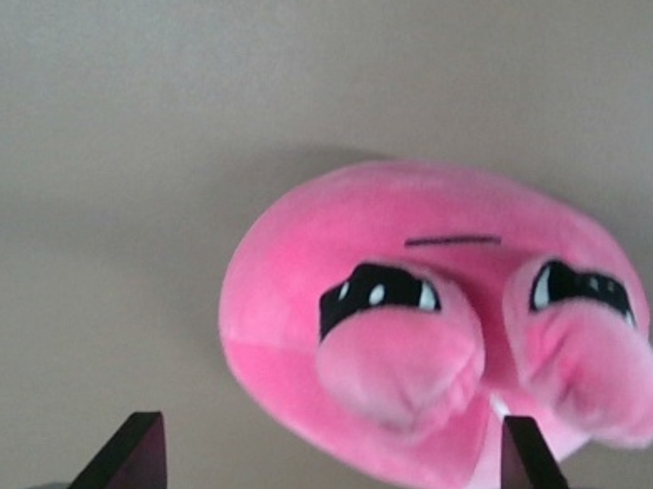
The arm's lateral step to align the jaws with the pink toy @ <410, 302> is 2.1 cm to the right.
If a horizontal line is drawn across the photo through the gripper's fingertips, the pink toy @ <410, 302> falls above it.
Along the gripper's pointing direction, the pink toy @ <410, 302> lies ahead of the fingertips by 3.2 cm.
